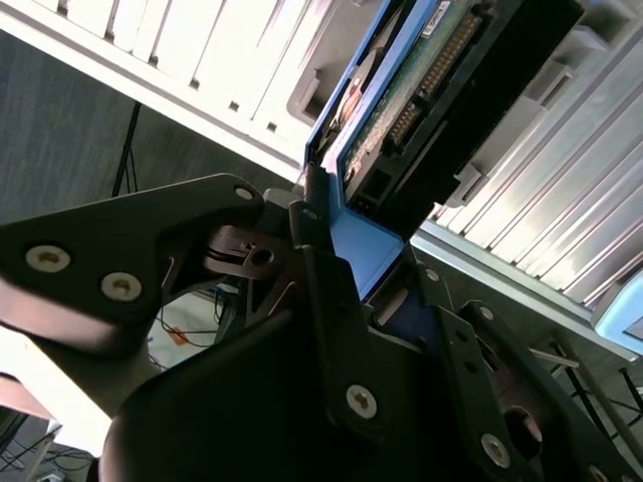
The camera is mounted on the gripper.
Euclidean the surface at (18, 168)–the surface at (397, 372) - 1547 mm
range to the surface at (499, 191) - 414 mm
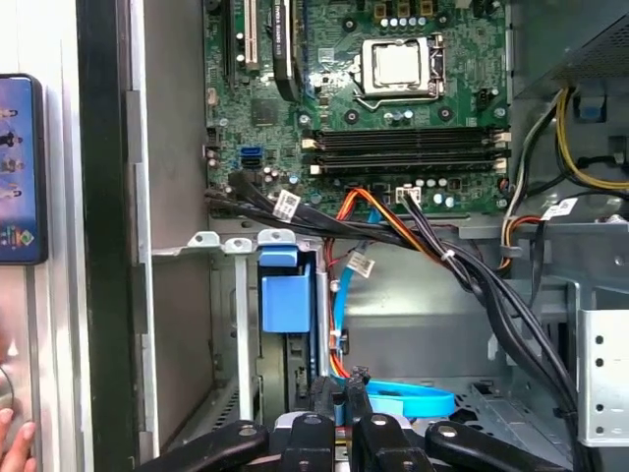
Euclidean the surface at (567, 246)–the surface at (40, 397) - 446 mm
range to the surface at (163, 232) - 228 mm
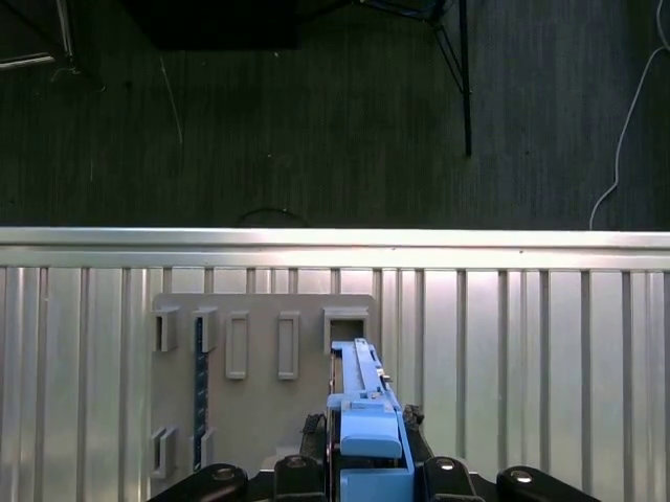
Euclidean the surface at (378, 132)–the surface at (95, 197) - 849 mm
range to the surface at (245, 423) - 377 mm
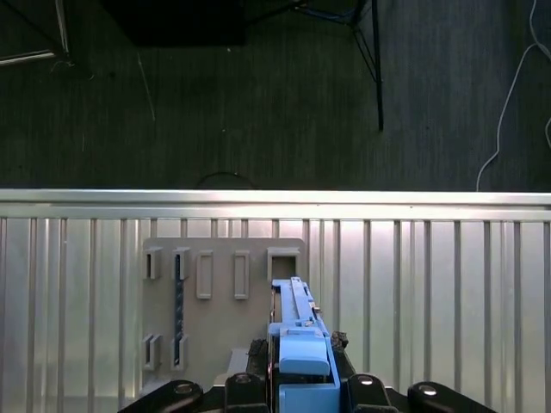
Euclidean the surface at (77, 309)–the surface at (466, 36) - 1483 mm
range to the surface at (266, 169) - 1238 mm
